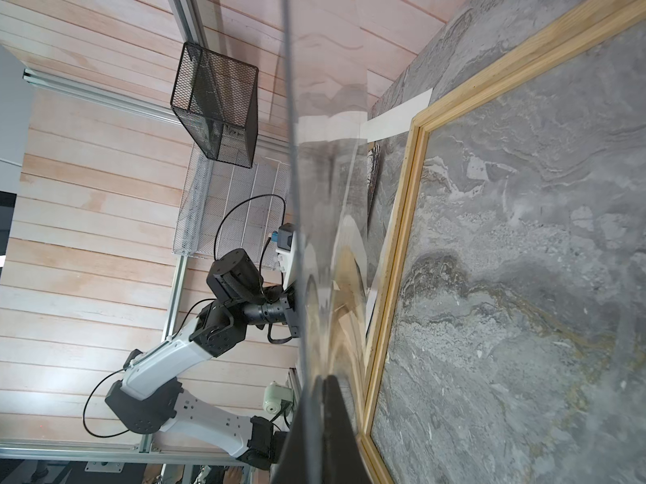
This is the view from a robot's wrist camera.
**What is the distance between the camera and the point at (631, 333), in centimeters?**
14.5

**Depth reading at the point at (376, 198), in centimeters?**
50.2

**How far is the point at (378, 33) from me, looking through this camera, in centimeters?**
41.6

